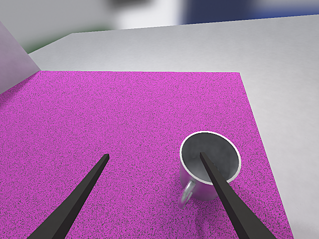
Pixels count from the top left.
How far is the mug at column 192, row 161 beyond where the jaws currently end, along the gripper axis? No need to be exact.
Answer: 12 centimeters
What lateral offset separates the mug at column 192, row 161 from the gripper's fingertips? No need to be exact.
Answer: Right: 8 centimeters
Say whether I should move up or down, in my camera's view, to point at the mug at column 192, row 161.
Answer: Down
